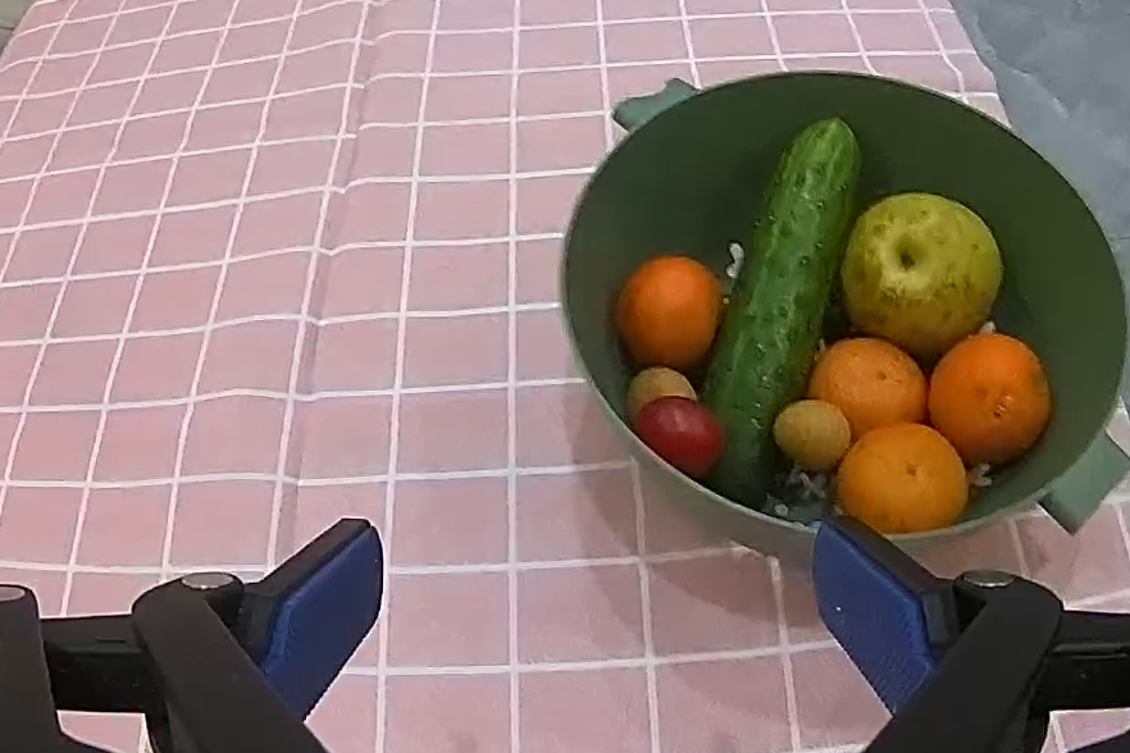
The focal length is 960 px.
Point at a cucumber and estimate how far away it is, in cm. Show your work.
Position in the image: (782, 287)
Edge pixels: (729, 290), (825, 322)
Span in the image = sqrt((825 - 729)**2 + (322 - 290)**2) = 101 px
Actual span ~ 3.7 cm
Distance from the camera = focal length * actual span / span in the image = 960 * 3.7 / 101 = 35.2 cm
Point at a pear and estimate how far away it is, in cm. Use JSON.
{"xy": [923, 274], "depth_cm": 32.1}
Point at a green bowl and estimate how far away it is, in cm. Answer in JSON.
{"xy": [1067, 236], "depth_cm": 32.3}
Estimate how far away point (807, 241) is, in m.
0.340
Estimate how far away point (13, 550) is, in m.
0.339
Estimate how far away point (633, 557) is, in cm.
33.1
